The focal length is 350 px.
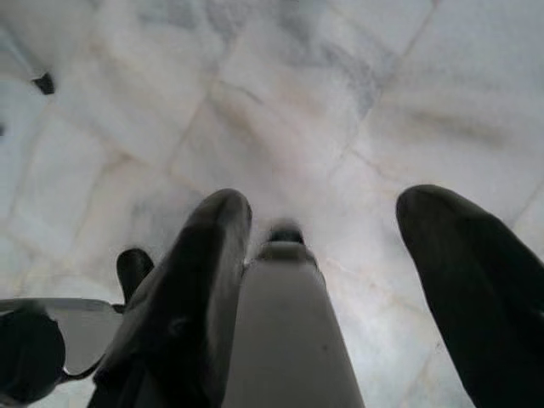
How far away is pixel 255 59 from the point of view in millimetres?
639

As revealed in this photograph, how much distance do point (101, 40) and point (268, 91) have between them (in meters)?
0.343

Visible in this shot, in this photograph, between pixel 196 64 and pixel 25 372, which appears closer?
pixel 25 372

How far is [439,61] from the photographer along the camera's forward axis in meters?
0.616

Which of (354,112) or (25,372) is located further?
(354,112)

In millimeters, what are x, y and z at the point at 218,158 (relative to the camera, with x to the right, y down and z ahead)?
(-102, -81, 645)

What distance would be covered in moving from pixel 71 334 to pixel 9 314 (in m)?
0.065

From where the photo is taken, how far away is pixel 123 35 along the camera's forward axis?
25.86 inches

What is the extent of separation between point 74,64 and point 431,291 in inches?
30.60

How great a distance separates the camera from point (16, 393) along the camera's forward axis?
28.7 centimetres

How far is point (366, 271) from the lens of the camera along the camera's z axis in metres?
0.627

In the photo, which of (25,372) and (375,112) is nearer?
(25,372)

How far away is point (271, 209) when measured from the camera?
0.638 meters

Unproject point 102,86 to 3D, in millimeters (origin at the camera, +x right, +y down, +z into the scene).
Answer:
(-331, -224, 659)

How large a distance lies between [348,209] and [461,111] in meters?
0.269

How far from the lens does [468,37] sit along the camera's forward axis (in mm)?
612

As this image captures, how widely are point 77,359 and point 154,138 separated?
41.4cm

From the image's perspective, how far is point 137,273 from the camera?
24.42 inches

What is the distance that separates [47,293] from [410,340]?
0.702 m

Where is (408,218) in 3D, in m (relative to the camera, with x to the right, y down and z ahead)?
(0.038, 0.005, 0.095)

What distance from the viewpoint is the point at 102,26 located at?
660 mm
